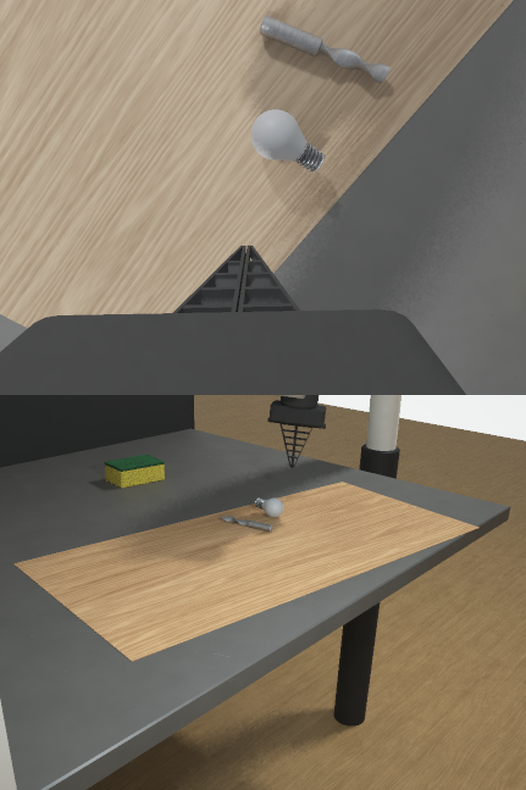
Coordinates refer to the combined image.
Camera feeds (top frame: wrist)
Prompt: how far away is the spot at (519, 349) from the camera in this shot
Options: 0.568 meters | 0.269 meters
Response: 0.269 meters

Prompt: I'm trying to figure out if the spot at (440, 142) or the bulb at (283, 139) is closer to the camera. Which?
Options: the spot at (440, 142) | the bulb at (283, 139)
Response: the bulb at (283, 139)

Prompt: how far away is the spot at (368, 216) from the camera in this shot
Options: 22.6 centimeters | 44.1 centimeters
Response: 22.6 centimeters

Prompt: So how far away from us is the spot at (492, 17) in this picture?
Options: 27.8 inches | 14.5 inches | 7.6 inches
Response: 7.6 inches

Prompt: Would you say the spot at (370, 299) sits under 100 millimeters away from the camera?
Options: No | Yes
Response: No

